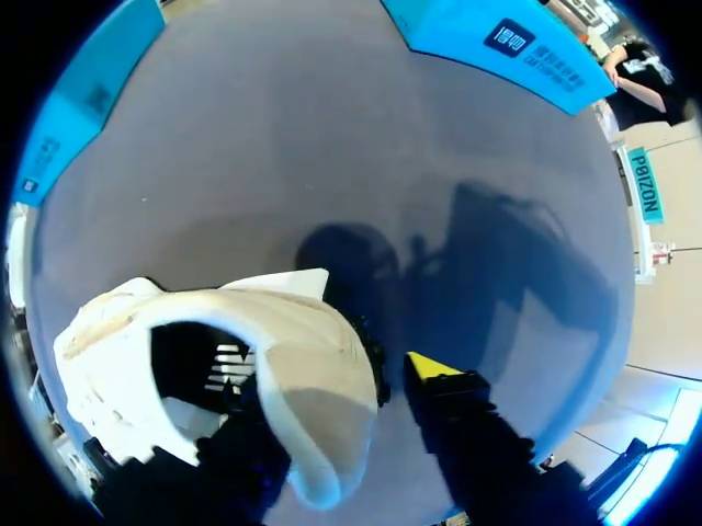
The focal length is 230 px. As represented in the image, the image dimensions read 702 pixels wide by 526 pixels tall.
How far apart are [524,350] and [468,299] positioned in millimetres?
101

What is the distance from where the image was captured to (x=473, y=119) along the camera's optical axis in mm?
177

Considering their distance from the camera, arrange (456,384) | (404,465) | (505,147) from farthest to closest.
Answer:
(505,147) → (404,465) → (456,384)

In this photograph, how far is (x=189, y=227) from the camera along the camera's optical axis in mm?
131

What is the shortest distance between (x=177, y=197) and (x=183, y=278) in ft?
0.211

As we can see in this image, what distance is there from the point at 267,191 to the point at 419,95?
16.1 centimetres

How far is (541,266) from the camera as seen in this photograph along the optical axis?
191 mm

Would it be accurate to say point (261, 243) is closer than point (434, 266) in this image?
Yes

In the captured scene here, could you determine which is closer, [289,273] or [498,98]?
[289,273]

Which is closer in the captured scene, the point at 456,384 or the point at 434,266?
the point at 456,384

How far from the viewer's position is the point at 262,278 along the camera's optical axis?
0.137 m

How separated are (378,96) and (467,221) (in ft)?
0.433

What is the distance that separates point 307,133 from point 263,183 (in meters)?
0.051

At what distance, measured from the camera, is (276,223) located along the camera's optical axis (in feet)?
0.474

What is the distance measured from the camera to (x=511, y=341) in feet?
0.596

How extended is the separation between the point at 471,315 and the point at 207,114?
28.5 cm

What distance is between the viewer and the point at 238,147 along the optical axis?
0.452ft

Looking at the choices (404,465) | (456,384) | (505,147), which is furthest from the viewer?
(505,147)

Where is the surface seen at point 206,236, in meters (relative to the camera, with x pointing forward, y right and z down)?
(0.135, -0.113, -0.024)

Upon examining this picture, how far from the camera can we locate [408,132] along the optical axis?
16.3 cm

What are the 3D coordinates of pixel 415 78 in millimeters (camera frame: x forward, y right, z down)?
(166, 48, -189)

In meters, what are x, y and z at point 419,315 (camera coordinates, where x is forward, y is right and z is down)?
(0.163, 0.039, 0.033)

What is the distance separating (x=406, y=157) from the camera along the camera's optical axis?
162 mm
